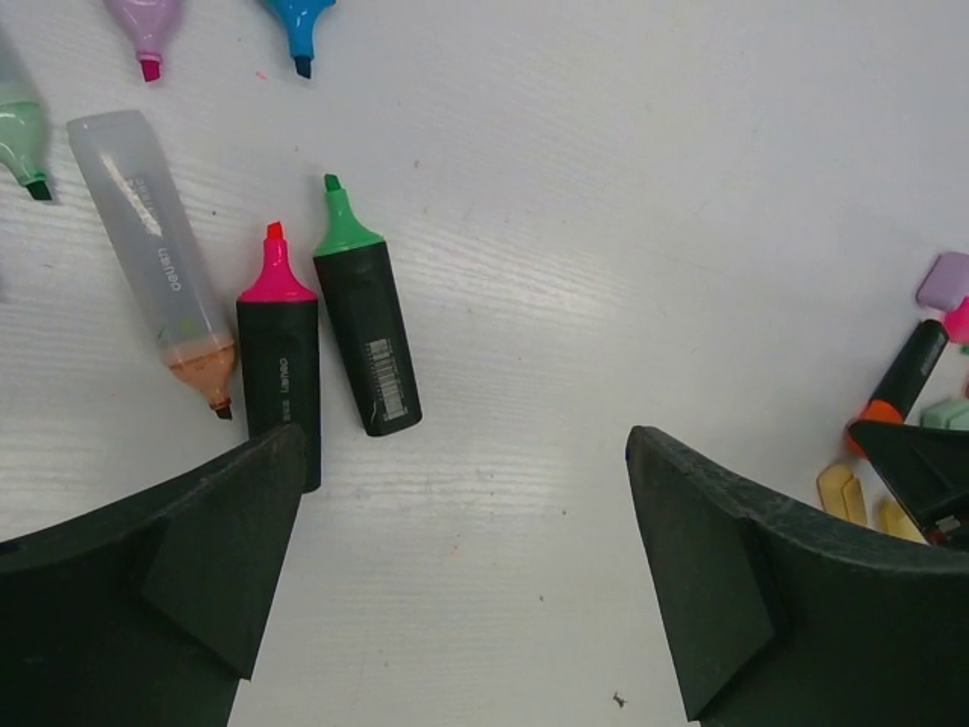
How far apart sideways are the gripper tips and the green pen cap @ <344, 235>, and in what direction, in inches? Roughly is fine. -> My estimate is 2 inches left.
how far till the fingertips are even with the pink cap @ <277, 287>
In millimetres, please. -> 69 millimetres along the approach axis.
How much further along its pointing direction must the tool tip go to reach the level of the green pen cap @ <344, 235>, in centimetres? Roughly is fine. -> The green pen cap @ <344, 235>: 9 centimetres.
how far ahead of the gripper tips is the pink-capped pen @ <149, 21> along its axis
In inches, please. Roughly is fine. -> 5 inches from the fingertips.
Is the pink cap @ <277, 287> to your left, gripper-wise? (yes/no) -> Yes
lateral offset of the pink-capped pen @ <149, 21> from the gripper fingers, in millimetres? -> Best guess: 98 millimetres left.
